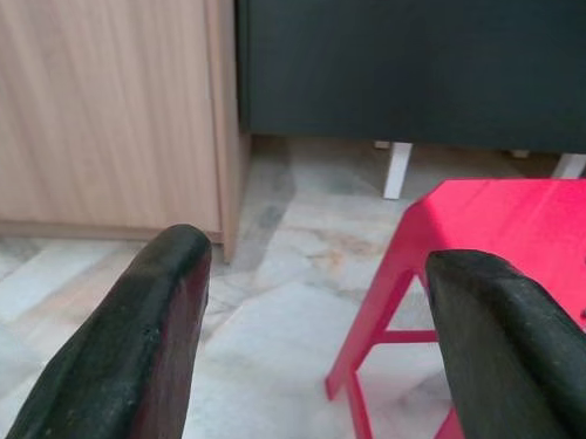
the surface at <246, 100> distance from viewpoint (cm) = 93.6
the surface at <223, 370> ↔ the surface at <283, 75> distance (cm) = 54.9
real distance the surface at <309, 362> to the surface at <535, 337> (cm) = 79.8
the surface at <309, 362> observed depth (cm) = 82.9
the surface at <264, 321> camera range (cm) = 89.3
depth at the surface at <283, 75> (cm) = 90.4
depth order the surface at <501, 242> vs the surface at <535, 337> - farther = surface at <501, 242>
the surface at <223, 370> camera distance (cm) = 80.7
